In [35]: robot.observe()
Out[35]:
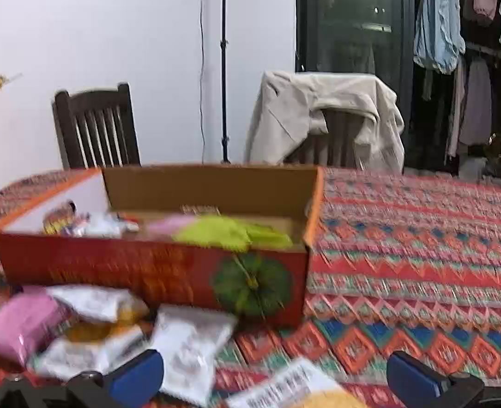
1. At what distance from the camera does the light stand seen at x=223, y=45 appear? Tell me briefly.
Roughly 69.3in.
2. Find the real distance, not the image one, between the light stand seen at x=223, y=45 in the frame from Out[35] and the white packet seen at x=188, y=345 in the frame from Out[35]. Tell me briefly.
roughly 72.3in
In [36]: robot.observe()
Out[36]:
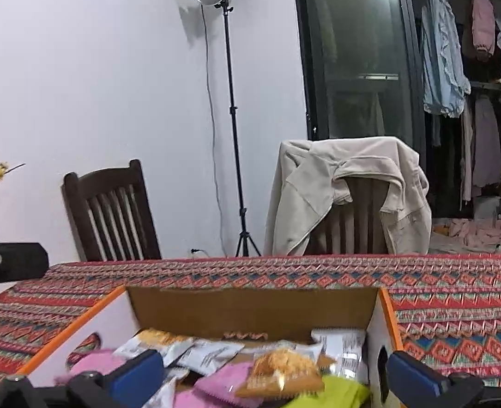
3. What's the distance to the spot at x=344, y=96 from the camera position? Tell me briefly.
Looks like 76.0in.
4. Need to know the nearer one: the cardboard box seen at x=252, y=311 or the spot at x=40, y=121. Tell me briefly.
Closer: the cardboard box seen at x=252, y=311
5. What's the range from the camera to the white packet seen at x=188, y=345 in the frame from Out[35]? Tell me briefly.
Roughly 8.2in.
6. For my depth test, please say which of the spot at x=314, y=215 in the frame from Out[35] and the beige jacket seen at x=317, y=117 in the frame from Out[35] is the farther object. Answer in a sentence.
The beige jacket seen at x=317, y=117 in the frame from Out[35] sits farther back.
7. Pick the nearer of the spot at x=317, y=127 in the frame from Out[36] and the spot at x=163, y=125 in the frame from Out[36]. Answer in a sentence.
That would be the spot at x=163, y=125 in the frame from Out[36].
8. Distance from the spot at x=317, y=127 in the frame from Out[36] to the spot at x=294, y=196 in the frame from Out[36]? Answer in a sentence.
The distance is about 35.5in.
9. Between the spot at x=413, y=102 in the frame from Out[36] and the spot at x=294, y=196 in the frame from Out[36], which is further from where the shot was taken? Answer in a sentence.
The spot at x=413, y=102 in the frame from Out[36] is deeper.
